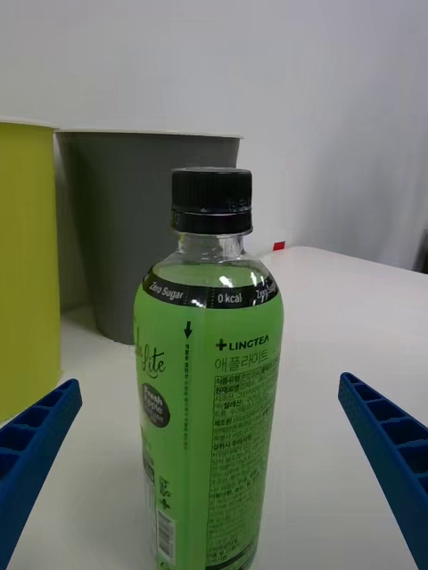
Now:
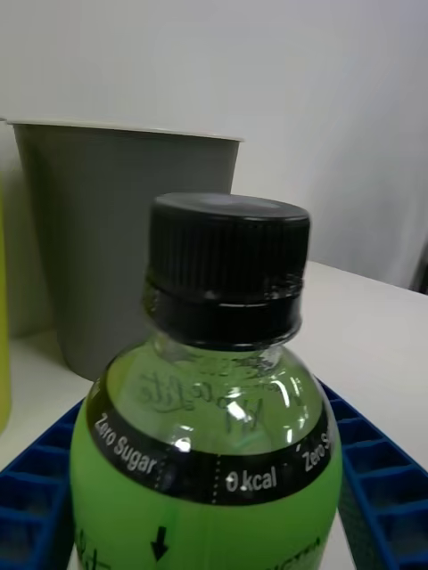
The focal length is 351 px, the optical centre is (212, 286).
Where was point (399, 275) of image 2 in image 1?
[397, 258]
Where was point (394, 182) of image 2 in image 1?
[390, 170]
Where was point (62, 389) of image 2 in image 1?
[100, 349]
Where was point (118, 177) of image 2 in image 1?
[143, 171]
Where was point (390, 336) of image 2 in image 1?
[380, 304]
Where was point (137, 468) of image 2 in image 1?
moved
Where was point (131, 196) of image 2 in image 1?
[153, 185]
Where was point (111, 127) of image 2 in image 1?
[137, 132]
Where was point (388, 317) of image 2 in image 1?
[379, 289]
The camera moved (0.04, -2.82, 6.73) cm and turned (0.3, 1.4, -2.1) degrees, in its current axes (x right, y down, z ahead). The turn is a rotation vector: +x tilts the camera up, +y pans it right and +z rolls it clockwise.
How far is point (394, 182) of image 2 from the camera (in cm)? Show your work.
In image 1: (390, 170)
Lens distortion: small
Corrected for the turn = (390, 170) rotated by (-0.3, -1.4, 2.1) degrees = (383, 180)
Shift in x = 383 - 394 = -11 px
Pixels from centre = 383 - 212 = 171 px
Depth = (focal length * move right - pixels from centre * move ahead) / shift = (351 * 0.04 - 171 * 6.73) / (-11) = (14.04 - 1150.83) / (-11) = -1136.79 / (-11) = 103.3 cm
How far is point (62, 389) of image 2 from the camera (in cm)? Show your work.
In image 1: (100, 349)
Lens distortion: small
Corrected for the turn = (100, 349) rotated by (-0.3, -1.4, 2.1) degrees = (88, 347)
Shift in y = 347 - 389 = -42 px
Pixels from centre = 347 - 286 = 61 px
Depth = (focal length * move down - pixels from centre * move ahead) / shift = (351 * (-2.82) - 61 * 6.73) / (-42) = (-989.82 - 410.53) / (-42) = -1400.35 / (-42) = 33.3 cm
